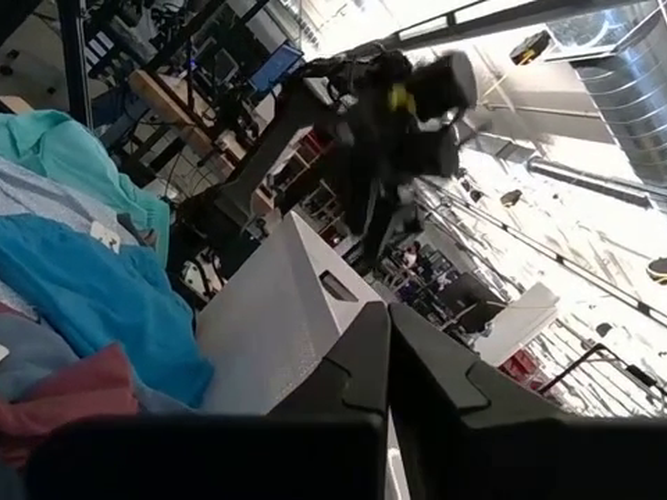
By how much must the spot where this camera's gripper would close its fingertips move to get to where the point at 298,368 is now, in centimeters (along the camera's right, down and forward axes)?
(-4.0, 7.8, 25.5)

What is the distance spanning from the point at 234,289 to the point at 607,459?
0.572 meters

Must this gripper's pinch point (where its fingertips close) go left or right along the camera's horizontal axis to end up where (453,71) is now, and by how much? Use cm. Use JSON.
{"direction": "right", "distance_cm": 10.9}

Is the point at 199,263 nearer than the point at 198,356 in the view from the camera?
No

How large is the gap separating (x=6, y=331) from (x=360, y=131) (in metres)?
0.317

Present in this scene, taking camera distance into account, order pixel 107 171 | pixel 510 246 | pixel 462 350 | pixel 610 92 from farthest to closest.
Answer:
pixel 510 246
pixel 610 92
pixel 107 171
pixel 462 350

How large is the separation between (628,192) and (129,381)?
14.134 ft

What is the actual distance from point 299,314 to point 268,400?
0.288ft

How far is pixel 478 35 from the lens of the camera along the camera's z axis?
3.076 m

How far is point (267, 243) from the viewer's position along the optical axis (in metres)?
0.600

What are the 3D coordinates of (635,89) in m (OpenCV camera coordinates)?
(1.842, -0.978, 2.692)

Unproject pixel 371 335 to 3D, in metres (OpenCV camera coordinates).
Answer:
(0.007, 0.016, 0.082)

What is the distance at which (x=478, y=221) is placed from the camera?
5342 mm

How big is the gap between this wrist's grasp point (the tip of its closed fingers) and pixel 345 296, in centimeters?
53.3

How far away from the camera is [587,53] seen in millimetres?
2764

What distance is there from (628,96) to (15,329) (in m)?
3.371

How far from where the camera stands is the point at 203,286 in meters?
0.709

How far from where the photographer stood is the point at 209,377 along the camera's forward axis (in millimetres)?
444

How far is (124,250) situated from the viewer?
0.513 m

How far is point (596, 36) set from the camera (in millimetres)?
2660

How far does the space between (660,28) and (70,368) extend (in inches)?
131.26

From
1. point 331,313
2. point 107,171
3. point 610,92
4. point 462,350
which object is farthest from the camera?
point 610,92

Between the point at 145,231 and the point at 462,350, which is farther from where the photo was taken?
the point at 145,231

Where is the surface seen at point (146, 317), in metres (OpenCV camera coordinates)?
(-0.167, 0.060, 0.398)

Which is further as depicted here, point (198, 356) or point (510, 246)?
point (510, 246)

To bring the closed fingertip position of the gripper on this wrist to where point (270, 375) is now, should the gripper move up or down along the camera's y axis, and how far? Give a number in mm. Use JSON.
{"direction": "down", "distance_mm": 89}

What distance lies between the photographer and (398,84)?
500mm
